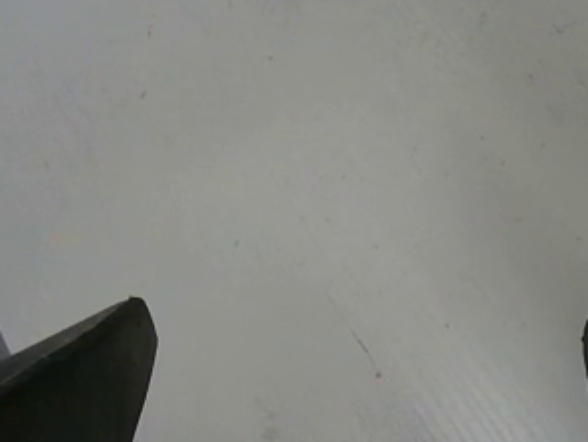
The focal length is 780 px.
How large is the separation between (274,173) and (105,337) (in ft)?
0.742

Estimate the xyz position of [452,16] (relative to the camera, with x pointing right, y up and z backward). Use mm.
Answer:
(67, 86, -324)

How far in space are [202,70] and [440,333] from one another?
0.174m

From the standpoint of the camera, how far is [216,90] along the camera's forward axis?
376 mm

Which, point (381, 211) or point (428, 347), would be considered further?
point (381, 211)

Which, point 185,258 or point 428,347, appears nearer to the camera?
point 428,347

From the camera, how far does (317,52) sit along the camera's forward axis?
0.353m

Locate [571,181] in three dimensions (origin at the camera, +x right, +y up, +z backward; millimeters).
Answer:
(106, 15, -287)

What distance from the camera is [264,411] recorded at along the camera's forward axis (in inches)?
13.13

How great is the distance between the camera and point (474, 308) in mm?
297

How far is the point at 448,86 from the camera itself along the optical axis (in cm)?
31.9

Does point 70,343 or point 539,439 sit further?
point 539,439

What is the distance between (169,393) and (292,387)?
0.206ft

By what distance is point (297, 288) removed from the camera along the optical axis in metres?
0.336

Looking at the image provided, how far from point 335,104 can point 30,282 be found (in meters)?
0.184

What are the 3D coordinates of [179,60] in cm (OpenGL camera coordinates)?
(-5.5, 7.8, -39.0)

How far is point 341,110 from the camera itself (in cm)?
34.1

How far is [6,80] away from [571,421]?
0.343 m

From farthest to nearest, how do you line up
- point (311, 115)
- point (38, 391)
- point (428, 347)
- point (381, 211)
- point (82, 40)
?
point (82, 40) > point (311, 115) > point (381, 211) > point (428, 347) > point (38, 391)

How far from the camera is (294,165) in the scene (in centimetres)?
34.8

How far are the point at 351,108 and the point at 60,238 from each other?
16.7 cm

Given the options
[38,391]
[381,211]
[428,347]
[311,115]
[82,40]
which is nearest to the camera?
[38,391]

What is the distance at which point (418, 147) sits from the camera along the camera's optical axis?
0.321 m
